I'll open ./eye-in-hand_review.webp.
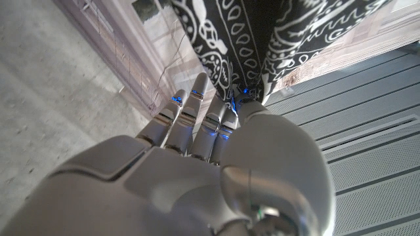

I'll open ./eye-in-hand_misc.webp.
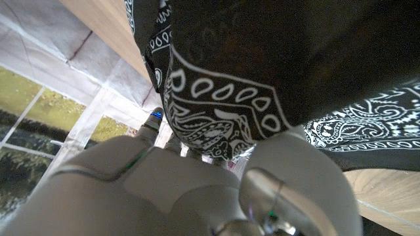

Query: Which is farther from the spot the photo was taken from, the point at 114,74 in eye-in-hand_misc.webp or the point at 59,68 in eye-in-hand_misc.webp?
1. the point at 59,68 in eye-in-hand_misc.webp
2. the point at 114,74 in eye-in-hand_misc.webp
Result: 2
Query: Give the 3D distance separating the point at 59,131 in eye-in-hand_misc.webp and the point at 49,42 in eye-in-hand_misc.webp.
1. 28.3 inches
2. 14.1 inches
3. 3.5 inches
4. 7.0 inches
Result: 4
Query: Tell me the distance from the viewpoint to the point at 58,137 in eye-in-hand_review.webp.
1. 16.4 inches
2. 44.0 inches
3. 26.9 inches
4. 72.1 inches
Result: 1
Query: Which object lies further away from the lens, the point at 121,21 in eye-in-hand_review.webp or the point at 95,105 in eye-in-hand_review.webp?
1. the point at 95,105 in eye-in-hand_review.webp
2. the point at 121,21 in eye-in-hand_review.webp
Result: 1
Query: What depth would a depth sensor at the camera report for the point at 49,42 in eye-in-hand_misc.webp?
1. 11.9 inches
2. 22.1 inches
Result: 1
